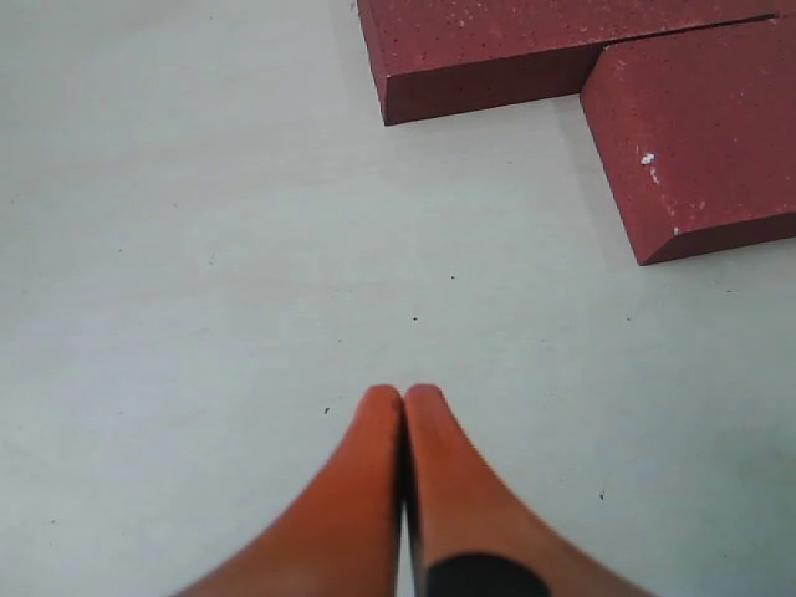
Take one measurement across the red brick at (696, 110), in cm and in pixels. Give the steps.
Physical size ≈ 12.5 cm
Edges: (684, 34), (719, 249)
Apparent size = √((719 − 684)² + (249 − 34)²) = 218 px
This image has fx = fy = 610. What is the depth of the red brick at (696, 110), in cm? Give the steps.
Depth = focal length × physical size ÷ apparent size = 610 × 12.5 ÷ 218 = 35.0 cm
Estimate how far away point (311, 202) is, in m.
0.37
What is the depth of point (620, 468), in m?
0.33
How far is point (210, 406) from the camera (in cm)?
33.0
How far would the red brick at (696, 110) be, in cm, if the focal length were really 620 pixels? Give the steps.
Depth = focal length × physical size ÷ apparent size = 620 × 12.5 ÷ 218 = 35.6 cm
